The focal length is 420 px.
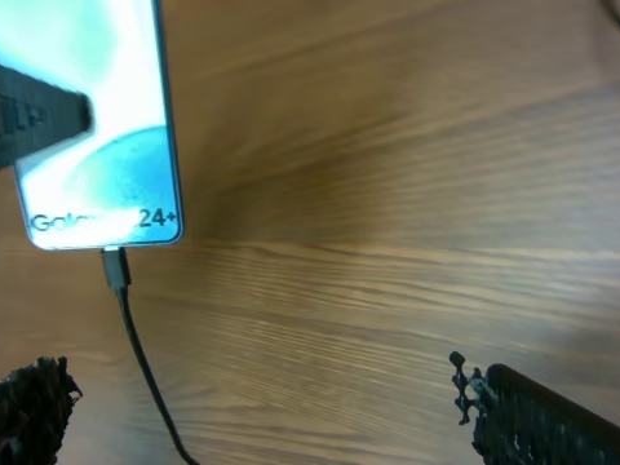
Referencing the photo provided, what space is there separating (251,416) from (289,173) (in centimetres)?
25.3

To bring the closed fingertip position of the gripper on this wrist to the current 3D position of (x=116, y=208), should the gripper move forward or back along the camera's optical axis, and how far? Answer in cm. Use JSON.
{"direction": "forward", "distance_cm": 9.9}

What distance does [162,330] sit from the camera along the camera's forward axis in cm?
51.3

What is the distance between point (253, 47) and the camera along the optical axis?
48.5 centimetres

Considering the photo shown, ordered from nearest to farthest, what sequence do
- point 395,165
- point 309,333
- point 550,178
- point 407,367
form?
point 550,178, point 407,367, point 395,165, point 309,333

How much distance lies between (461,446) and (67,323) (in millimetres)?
580

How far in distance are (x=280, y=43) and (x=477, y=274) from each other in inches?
12.60

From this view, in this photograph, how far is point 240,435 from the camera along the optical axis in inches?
16.96

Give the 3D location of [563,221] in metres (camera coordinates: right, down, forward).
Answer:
(0.177, -0.008, 0.306)

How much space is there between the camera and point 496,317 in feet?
1.05

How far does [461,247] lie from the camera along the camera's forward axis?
0.34 m

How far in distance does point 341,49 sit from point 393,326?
271 mm

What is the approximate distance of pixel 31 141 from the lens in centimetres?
16.9

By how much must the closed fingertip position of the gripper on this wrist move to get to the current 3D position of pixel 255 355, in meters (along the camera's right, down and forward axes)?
(-0.051, 0.094, 0.339)

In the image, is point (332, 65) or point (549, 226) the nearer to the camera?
point (549, 226)

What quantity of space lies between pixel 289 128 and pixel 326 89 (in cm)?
5.4

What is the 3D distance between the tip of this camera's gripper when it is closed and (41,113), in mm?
153

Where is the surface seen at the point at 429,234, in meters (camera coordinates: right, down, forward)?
(0.098, 0.001, 0.354)

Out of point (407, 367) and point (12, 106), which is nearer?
point (12, 106)

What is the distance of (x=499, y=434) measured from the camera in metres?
0.09

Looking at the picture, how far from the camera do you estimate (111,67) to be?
173 mm

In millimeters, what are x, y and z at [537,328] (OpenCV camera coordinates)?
(160, 68, 307)

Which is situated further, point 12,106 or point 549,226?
point 549,226

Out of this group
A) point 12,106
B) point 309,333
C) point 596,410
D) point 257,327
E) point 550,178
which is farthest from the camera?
point 257,327

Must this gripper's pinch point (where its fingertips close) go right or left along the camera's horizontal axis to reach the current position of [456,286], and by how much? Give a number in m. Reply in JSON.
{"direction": "right", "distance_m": 0.122}

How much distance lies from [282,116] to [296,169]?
0.213 feet

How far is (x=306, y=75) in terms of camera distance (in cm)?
43.9
